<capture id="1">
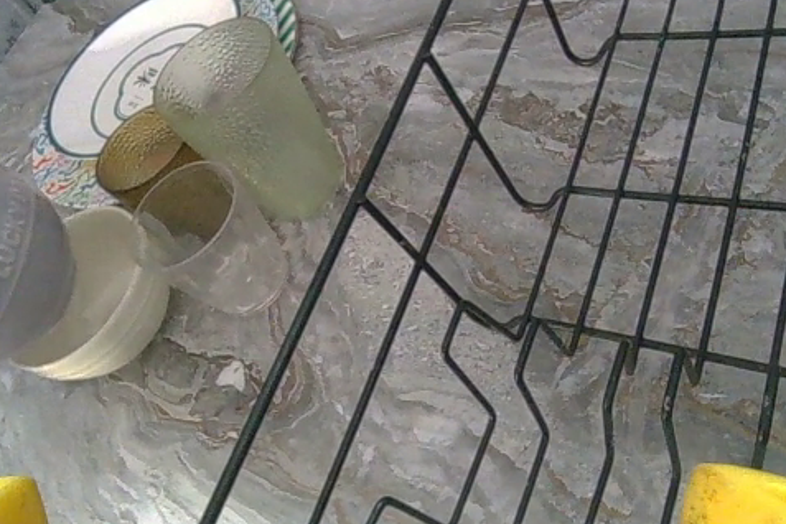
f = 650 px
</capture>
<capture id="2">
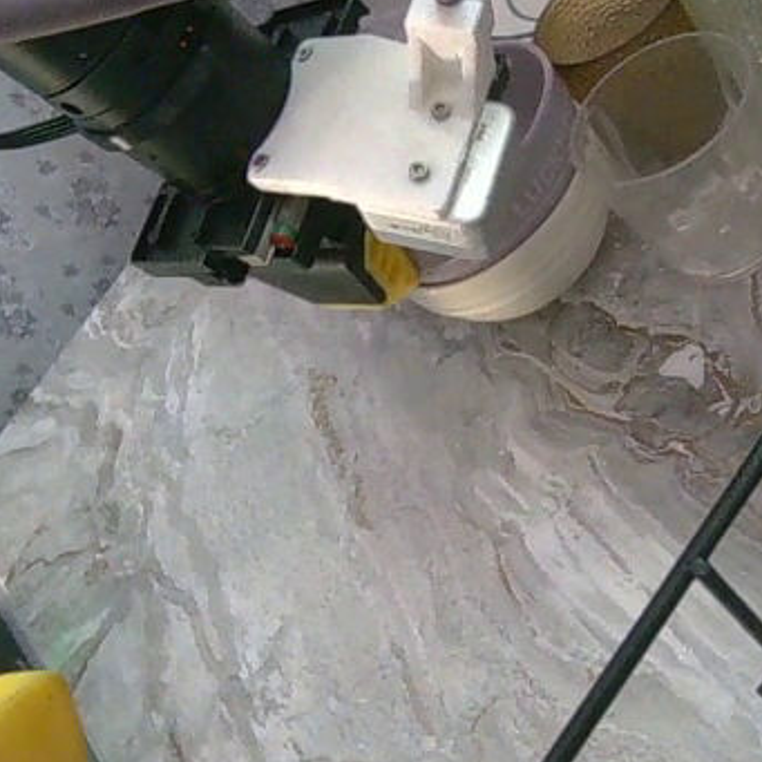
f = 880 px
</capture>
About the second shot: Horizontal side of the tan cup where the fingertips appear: left
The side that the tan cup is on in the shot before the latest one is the left.
